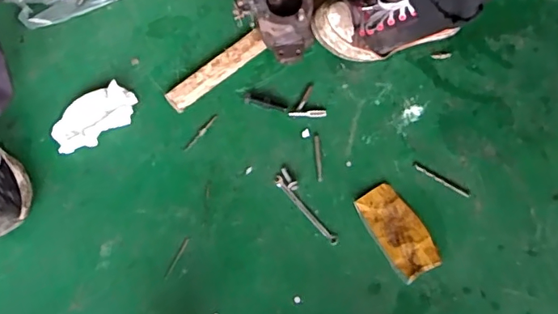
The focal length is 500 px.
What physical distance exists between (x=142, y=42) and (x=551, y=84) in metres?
0.65

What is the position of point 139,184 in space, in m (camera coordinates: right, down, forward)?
(-0.208, 0.042, 0.752)

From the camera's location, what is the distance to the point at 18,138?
78.9cm

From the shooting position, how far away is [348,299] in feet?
2.30

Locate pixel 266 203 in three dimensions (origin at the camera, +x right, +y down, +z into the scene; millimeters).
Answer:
(-19, 69, 746)

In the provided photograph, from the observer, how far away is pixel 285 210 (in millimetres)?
737

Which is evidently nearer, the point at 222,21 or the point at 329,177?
the point at 329,177

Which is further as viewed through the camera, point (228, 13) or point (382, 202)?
point (228, 13)

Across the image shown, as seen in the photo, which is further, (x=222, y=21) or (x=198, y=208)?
(x=222, y=21)

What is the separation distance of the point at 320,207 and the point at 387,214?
9.7 centimetres

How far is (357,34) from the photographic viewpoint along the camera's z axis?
2.497 ft

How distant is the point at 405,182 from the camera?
28.99 inches

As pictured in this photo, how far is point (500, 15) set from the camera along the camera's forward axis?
2.696 feet

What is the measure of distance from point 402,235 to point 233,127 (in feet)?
0.98

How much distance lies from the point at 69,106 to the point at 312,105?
0.38 m

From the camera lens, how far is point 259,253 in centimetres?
72.1

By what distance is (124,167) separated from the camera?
757 mm

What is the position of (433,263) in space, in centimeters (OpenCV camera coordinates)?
(21.6, 14.9, 70.4)

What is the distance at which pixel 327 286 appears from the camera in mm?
705

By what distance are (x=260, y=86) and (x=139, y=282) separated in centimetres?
34.4

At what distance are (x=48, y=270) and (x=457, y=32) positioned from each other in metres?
0.73
